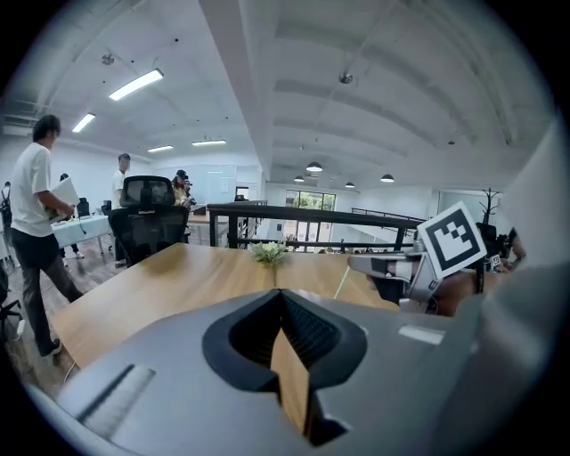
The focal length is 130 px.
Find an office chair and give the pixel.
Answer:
(147, 217)

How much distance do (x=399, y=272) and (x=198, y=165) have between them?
6.425 meters

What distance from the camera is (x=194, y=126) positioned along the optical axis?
3.599 meters

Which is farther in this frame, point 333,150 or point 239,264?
point 333,150

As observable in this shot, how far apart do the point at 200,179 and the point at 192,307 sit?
19.093 ft

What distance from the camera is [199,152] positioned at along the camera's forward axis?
456.2cm

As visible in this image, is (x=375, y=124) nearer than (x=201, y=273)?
No

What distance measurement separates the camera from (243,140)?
14.650 ft

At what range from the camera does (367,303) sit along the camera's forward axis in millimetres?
395

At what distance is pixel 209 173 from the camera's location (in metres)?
4.833

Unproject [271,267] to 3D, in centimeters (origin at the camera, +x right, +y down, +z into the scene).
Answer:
(-5.5, 20.5, 63.1)

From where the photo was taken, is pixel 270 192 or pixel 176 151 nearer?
pixel 176 151

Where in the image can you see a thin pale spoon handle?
(343, 280)

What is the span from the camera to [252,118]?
62.92 inches

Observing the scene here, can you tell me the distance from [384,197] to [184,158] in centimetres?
904.8

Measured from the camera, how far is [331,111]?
9.186ft

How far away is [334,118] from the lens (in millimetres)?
3058

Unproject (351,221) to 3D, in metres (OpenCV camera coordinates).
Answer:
(0.505, -0.030, 0.924)

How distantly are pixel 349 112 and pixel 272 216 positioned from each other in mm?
3855
